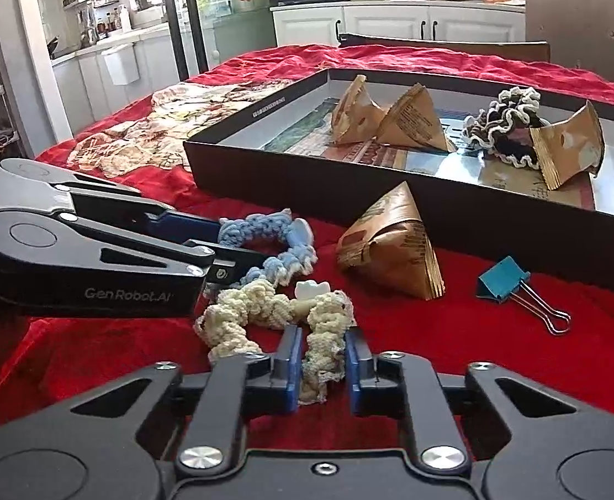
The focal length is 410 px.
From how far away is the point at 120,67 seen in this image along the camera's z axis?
259.4cm

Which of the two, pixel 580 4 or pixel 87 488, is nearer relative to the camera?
pixel 87 488

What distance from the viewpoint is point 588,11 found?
0.931m

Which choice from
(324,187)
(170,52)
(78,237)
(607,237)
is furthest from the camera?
(170,52)

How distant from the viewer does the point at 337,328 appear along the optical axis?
0.142 metres

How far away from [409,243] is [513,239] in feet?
0.195

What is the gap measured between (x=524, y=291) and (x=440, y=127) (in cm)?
16.3

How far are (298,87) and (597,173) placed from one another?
0.287 meters

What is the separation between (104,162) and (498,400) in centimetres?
43.6

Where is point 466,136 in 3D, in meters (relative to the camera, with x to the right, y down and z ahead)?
(0.123, -0.087, 0.292)

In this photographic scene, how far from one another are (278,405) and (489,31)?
1869 mm

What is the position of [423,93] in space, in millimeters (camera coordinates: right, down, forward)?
(87, -117, 286)

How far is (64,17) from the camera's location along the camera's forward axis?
10.183 feet

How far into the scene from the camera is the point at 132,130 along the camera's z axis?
1.556 ft

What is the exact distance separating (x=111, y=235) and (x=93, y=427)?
10.5 centimetres

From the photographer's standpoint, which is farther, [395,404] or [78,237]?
[78,237]

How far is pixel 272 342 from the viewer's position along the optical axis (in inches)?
6.19

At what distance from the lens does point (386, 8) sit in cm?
167.8

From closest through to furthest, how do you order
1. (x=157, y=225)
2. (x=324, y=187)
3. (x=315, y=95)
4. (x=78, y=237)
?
(x=78, y=237), (x=157, y=225), (x=324, y=187), (x=315, y=95)

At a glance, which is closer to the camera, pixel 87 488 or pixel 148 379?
pixel 87 488

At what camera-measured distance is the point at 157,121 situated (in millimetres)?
475

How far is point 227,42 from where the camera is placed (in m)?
2.056

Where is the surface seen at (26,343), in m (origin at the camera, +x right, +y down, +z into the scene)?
(-0.159, 0.053, 0.189)
